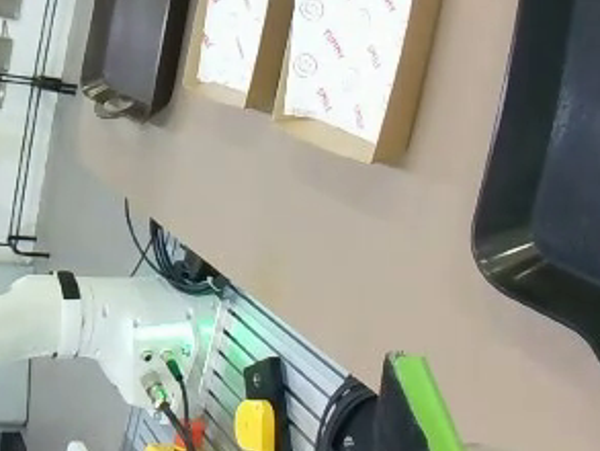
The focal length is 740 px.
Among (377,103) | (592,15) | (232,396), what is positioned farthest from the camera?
(232,396)

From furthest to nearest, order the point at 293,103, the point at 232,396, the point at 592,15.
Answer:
the point at 232,396
the point at 293,103
the point at 592,15

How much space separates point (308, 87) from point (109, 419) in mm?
2848

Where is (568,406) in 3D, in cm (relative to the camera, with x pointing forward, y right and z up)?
(36.9, 14.3, -9.5)

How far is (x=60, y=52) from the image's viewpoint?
3941 mm

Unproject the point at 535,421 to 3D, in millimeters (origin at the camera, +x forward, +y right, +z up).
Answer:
(385, 131, -106)

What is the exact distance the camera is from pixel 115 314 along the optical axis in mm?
949

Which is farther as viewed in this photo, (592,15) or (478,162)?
(478,162)

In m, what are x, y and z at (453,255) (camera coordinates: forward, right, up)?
(0.447, 0.094, -0.019)

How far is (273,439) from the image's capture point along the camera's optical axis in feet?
2.652

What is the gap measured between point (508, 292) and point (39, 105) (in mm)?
3972

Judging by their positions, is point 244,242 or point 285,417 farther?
point 285,417

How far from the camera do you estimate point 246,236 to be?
25.60 inches

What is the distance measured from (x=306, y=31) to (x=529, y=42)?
0.703 feet

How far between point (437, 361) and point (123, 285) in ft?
2.029

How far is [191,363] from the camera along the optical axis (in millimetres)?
978

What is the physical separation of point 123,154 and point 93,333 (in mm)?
237

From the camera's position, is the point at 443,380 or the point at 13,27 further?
the point at 13,27

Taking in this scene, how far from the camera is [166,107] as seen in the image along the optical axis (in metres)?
0.807

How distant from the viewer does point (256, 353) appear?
34.70 inches

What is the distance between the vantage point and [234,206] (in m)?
0.672

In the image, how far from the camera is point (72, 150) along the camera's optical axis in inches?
149.34

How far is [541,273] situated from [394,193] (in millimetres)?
144
